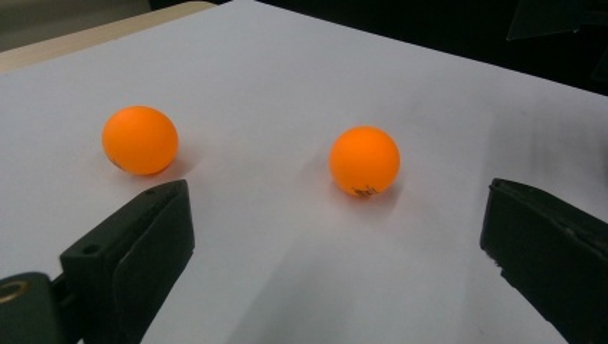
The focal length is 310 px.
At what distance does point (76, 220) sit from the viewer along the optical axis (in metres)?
0.17

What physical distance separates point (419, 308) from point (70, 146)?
0.23m

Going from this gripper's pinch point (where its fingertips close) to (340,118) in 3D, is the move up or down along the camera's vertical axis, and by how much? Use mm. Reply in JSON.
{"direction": "up", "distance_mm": 50}

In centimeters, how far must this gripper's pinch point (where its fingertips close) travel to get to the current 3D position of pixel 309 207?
6.8

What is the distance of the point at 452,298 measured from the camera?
145 mm

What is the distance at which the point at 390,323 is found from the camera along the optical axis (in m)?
0.14

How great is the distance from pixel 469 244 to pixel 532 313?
0.04 meters

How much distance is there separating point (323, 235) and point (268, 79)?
0.568 feet

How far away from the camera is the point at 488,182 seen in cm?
20.2

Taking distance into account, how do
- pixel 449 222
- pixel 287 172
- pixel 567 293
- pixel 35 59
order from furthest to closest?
pixel 35 59 → pixel 287 172 → pixel 449 222 → pixel 567 293

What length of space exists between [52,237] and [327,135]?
17.3 centimetres

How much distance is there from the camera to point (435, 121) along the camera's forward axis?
0.25m

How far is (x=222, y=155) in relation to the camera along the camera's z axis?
0.21 meters

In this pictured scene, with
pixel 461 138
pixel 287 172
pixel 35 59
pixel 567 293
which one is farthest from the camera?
pixel 35 59

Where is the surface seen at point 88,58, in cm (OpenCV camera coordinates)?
(-20.5, -10.9, 29.3)

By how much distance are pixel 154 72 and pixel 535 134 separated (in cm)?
32.8

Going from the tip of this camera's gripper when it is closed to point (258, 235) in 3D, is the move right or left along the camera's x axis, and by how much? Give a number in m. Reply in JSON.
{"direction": "left", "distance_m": 0.033}

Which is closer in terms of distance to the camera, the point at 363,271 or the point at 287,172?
the point at 363,271

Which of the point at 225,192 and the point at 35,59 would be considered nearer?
the point at 225,192

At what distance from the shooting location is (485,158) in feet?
0.72

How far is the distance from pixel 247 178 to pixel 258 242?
4.8 centimetres

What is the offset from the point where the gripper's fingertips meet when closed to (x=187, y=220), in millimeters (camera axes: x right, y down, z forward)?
(-41, 5, -31)

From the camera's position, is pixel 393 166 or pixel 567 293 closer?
pixel 567 293

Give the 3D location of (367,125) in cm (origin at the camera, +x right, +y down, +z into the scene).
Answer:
(4.9, -3.6, 24.1)

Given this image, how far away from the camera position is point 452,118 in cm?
25.3

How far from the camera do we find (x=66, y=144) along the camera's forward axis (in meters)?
0.21

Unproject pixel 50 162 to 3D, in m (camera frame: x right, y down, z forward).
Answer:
(-0.160, -0.006, 0.194)
